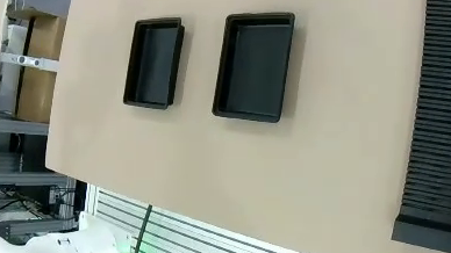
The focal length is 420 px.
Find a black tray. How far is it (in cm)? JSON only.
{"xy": [158, 38], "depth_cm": 87.4}
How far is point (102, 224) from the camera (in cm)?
113.4
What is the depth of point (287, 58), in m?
0.682
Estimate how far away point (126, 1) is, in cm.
94.2
